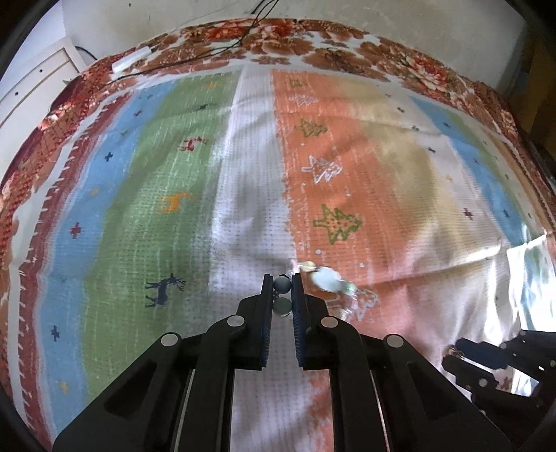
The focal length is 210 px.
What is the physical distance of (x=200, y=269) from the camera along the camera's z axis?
0.145m

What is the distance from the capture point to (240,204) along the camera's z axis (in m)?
0.177

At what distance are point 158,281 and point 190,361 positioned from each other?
101mm

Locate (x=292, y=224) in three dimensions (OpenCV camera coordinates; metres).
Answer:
(0.009, -0.004, 0.171)

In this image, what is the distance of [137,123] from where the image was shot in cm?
23.6

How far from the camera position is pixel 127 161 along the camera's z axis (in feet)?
0.644

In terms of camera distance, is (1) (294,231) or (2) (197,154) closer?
(1) (294,231)

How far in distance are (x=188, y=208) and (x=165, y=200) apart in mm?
27

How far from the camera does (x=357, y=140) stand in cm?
23.5

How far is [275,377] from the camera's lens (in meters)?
0.114

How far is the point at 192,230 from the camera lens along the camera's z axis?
16.0 cm

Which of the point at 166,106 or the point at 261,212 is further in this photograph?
the point at 166,106

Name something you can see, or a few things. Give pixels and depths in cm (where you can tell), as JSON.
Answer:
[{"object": "striped cloth", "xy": [382, 181], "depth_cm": 20.4}, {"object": "pastel bead bracelet", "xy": [325, 280]}, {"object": "floral sheet", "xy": [313, 42]}]

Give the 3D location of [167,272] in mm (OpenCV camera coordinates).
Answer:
(-85, 32, 141)

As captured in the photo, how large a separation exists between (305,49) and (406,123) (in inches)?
14.06

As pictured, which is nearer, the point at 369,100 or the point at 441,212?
the point at 441,212

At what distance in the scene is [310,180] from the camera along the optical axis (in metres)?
0.196

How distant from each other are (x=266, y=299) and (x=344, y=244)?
9.7cm
